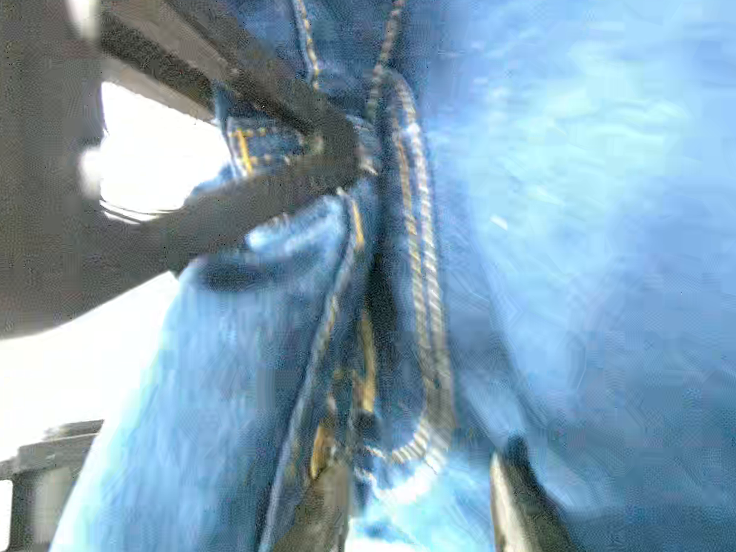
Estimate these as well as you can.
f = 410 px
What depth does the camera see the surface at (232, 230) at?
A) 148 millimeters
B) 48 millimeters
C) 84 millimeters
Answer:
C)
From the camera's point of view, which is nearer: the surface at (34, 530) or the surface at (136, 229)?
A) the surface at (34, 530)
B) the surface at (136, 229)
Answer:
B)
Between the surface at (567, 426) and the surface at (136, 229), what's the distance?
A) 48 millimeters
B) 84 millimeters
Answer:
B)
